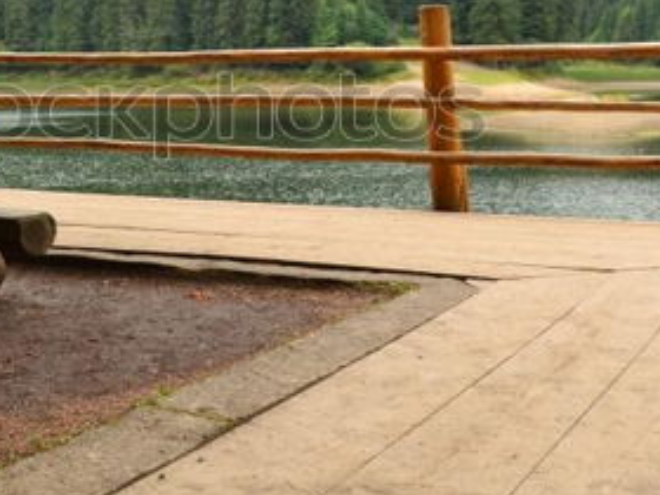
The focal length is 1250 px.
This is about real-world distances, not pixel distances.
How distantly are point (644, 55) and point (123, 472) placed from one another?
441 centimetres

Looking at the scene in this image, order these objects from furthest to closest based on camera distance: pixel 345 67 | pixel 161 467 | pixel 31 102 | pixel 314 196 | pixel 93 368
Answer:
1. pixel 345 67
2. pixel 314 196
3. pixel 31 102
4. pixel 93 368
5. pixel 161 467

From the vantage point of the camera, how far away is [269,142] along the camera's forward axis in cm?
2742

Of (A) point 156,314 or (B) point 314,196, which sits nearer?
(A) point 156,314

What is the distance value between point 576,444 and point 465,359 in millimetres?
700

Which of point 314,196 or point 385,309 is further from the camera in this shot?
point 314,196

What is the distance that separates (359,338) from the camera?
341 centimetres

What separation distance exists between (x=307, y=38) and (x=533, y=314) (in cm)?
6545

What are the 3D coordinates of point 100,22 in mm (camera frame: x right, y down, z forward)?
(-14366, -14132, 77094)

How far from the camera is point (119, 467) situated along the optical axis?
236 cm

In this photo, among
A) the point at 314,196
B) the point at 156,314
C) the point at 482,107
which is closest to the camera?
the point at 156,314

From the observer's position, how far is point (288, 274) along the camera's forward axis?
4345 millimetres

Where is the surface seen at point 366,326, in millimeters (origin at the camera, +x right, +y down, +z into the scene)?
(94, 214, 3543)

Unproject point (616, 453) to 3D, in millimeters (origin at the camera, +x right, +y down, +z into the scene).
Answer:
(525, 379, 2513)

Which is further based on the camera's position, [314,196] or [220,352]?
[314,196]

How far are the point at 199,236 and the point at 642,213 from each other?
45.0ft

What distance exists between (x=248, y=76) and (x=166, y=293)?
4228cm

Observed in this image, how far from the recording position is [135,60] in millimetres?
6888

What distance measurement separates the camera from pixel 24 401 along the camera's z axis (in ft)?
9.85

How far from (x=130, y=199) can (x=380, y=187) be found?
1324 centimetres

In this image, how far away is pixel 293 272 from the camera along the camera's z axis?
4.37m

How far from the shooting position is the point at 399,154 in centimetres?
610

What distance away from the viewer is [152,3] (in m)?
74.7
